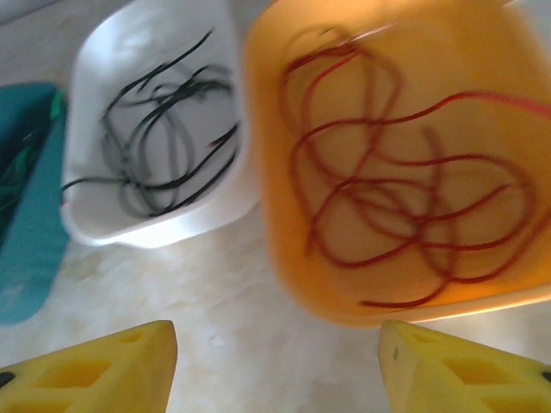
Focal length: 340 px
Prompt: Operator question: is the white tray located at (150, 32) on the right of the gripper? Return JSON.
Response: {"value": false}

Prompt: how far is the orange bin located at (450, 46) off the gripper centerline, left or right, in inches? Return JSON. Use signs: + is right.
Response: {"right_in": 5.2}

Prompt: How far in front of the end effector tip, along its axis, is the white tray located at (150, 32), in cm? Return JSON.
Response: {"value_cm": 29.6}

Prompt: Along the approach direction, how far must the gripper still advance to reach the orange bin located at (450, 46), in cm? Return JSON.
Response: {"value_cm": 21.3}

